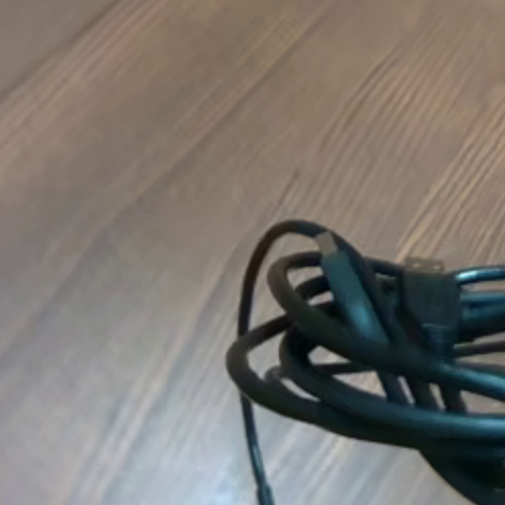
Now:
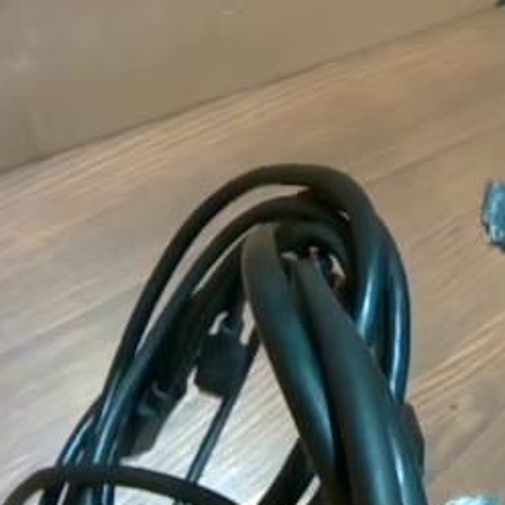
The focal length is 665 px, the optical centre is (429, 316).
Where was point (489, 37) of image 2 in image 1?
out of view
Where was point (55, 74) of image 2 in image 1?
out of view
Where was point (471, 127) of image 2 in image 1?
out of view
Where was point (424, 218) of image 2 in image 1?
[314, 117]
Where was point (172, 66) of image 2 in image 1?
out of view
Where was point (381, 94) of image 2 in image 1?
out of view
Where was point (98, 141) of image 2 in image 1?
out of view
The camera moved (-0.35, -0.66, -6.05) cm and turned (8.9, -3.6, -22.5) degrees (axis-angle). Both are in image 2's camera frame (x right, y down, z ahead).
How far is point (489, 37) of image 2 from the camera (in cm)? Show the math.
Match in image 1: out of view, so can't triangulate
Estimated depth ~ 94.6 cm
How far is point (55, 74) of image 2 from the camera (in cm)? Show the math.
Match in image 1: out of view, so can't triangulate
Estimated depth ~ 56.2 cm
